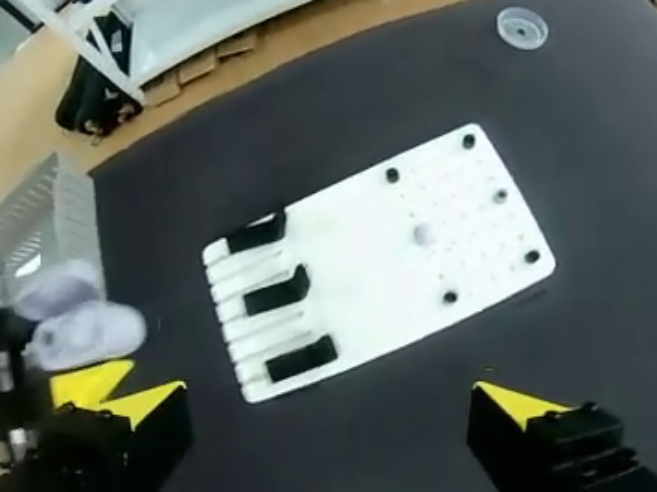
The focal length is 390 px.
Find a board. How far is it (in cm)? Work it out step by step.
Location: (383, 257)
Opposite edges: (332, 184), (406, 343)
Span in pixels = sqrt((406 - 332)**2 + (343 - 184)**2) = 175 px
Actual span ~ 15.9 cm
Depth = focal length * actual span / span in pixels = 390 * 15.9 / 175 = 35.4 cm
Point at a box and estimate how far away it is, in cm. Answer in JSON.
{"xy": [24, 222], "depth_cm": 44.3}
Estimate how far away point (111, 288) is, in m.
0.40
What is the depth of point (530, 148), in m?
0.34
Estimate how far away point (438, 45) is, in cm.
38.4
